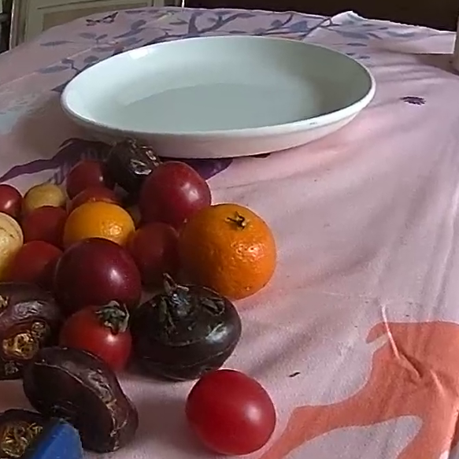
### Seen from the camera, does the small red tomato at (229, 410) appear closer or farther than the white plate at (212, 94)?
Closer.

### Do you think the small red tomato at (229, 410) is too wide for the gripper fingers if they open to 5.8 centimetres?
No.

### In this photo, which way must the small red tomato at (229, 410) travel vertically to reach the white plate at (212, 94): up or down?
Up.

